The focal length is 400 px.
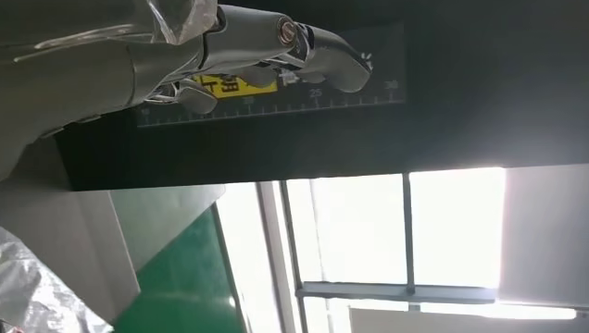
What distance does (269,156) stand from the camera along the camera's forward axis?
29.8 cm

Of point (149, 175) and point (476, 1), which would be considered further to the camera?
point (149, 175)

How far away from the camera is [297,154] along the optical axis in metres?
0.29

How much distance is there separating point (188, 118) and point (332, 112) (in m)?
0.11

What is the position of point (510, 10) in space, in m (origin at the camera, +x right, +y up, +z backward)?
(0.120, 0.087, -0.233)

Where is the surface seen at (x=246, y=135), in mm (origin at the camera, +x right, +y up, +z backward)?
(-36, 23, -297)

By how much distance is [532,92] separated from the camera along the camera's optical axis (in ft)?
0.80

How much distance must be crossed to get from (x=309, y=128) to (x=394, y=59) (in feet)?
0.23

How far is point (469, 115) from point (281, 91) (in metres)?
0.12

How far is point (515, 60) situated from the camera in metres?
0.24

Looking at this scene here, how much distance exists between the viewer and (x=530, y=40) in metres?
0.24

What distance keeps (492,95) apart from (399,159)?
6.6cm

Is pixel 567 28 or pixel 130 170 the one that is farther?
pixel 130 170

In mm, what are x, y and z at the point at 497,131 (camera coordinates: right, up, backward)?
(124, 21, -255)

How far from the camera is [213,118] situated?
0.30 metres

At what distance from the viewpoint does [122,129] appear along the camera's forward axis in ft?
1.06

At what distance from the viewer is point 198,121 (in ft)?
0.99

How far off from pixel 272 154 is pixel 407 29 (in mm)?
122

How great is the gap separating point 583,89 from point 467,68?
0.06m

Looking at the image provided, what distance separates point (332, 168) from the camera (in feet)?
0.95
